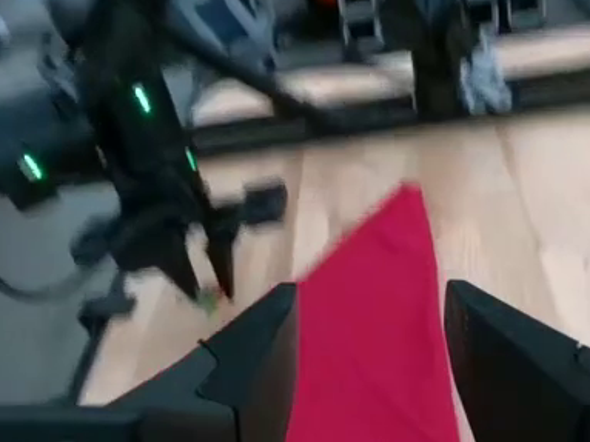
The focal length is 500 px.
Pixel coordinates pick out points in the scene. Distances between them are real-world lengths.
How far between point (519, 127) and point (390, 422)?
38.5 centimetres

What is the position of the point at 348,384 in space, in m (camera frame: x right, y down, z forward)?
(0.044, 0.131, 0.398)

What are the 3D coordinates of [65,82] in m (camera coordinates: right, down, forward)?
(-0.148, -0.090, 0.327)

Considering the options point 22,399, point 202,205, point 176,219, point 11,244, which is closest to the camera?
point 176,219

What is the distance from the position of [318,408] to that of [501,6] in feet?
6.898

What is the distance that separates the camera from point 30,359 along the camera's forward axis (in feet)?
5.292

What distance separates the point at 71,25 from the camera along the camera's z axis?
0.310 metres

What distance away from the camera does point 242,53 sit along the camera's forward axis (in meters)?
2.098

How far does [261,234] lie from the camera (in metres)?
0.547

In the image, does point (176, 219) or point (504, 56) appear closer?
point (176, 219)

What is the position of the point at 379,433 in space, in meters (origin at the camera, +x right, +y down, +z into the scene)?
(0.063, 0.157, 0.365)

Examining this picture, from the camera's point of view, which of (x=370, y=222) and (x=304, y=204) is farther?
(x=304, y=204)

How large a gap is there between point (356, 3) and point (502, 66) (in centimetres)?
168.9

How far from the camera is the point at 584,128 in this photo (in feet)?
1.792

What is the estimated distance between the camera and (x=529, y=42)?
690 millimetres

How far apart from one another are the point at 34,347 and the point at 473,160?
1581 millimetres

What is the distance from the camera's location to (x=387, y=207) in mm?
522

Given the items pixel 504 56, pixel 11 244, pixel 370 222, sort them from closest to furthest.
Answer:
pixel 370 222 < pixel 504 56 < pixel 11 244

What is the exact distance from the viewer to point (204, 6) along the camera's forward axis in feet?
6.809

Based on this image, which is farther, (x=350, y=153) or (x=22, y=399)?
(x=22, y=399)

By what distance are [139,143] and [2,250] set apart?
5.686ft

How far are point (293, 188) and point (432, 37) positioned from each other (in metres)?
0.226

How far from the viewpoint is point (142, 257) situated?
14.06 inches
